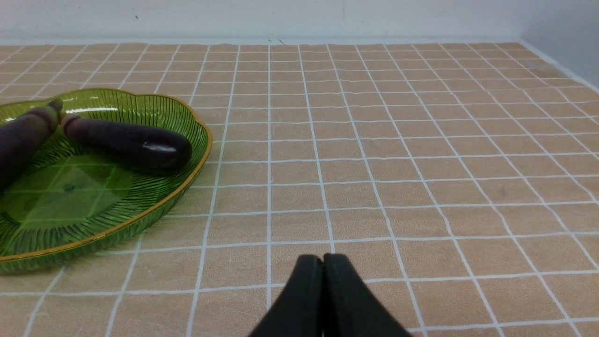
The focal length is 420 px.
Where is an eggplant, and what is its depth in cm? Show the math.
Pixel: (148, 149)
Edge pixels: (122, 165), (128, 123)
Apparent span = √((128 - 122)² + (165 - 123)²) = 42 px
True span ≈ 3.8 cm
Distance = focal length · true span / apparent span = 420 · 3.8 / 42 = 38.0 cm
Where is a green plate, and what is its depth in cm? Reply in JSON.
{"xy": [80, 204], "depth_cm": 35.5}
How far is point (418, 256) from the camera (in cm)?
31.4
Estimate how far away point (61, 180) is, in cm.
38.1
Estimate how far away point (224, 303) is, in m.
0.274
